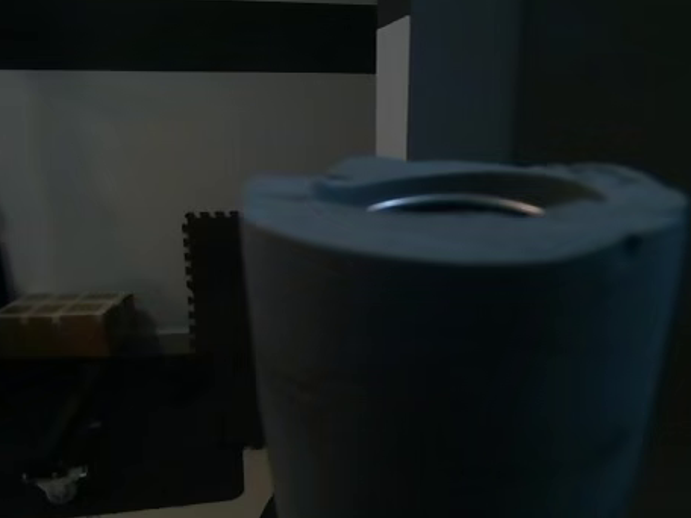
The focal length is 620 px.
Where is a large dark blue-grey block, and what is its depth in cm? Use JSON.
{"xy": [459, 359], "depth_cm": 6.0}
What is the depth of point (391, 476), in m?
0.067
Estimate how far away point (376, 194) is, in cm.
9.0
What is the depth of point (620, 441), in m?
0.069
